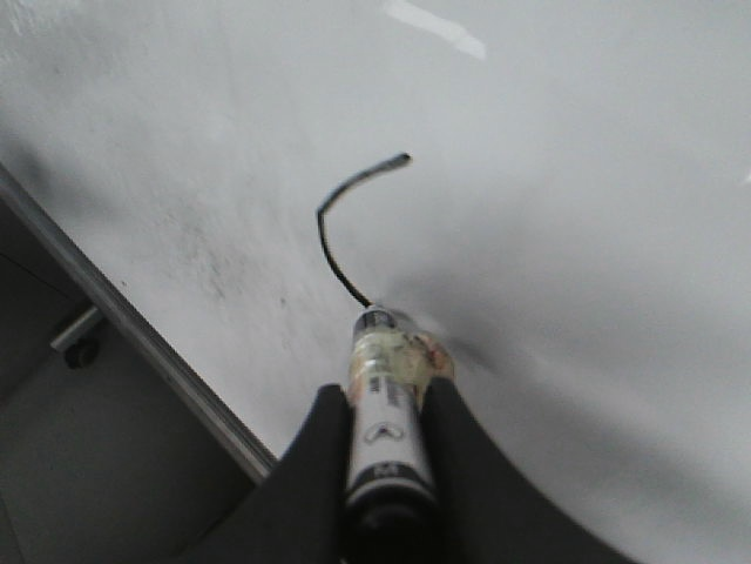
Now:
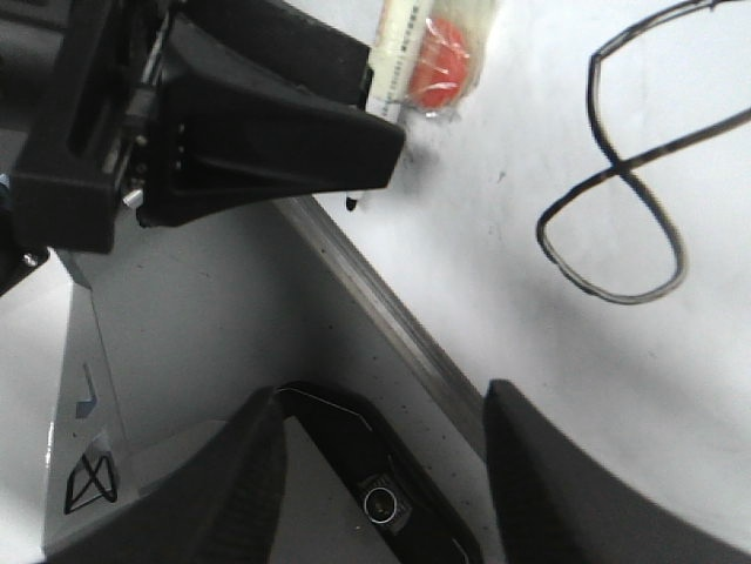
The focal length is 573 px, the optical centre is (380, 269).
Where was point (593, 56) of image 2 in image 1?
[319, 209]
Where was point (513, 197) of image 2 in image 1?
[295, 320]
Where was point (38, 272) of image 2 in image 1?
out of view
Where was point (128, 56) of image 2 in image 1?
out of view
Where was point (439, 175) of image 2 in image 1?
[243, 306]
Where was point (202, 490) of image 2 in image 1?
on the gripper
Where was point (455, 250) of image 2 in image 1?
[267, 368]
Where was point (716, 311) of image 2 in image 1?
hidden
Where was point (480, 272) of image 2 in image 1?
[287, 384]
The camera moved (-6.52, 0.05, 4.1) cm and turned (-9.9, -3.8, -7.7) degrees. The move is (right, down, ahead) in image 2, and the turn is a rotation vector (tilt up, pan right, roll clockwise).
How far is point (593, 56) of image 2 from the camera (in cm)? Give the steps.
Match in image 1: (319, 209)
Lens distortion: small
Without the rotation = (319, 209) rotated by (9.9, 3.8, 7.7) degrees = (371, 101)
Disparity in x = 371 - 593 = -222 px
Pixels from centre = 371 - 380 = -9 px
Depth = (focal length * move right - pixels from centre * move ahead) / disparity = (573 * (-6.52) - (-9) * 4.1) / (-222) = (-3735.96 - (-36.9)) / (-222) = -3699.06 / (-222) = 16.7 cm
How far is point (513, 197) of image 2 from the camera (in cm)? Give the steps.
Match in image 1: (295, 320)
Lens distortion: small
Without the rotation = (295, 320) rotated by (9.9, 3.8, 7.7) degrees = (334, 212)
Disparity in x = 334 - 513 = -179 px
Pixels from centre = 334 - 380 = -46 px
Depth = (focal length * move right - pixels from centre * move ahead) / disparity = (573 * (-6.52) - (-46) * 4.1) / (-179) = (-3735.96 - (-188.6)) / (-179) = -3547.36 / (-179) = 19.8 cm
